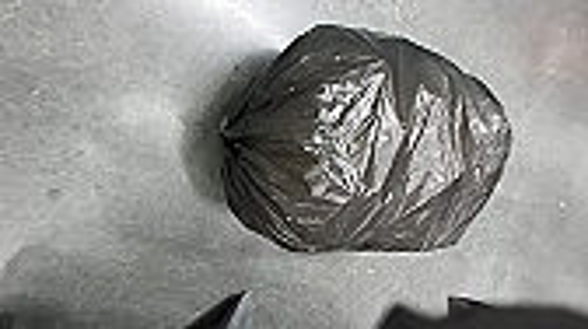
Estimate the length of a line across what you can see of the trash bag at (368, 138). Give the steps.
Actual size ≈ 32.6 cm
Edge pixels: (225, 138), (509, 138)
Size in pixels = 509 − 225 = 284 px
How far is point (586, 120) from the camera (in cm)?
112.6
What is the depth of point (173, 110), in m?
0.42
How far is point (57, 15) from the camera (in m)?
0.34
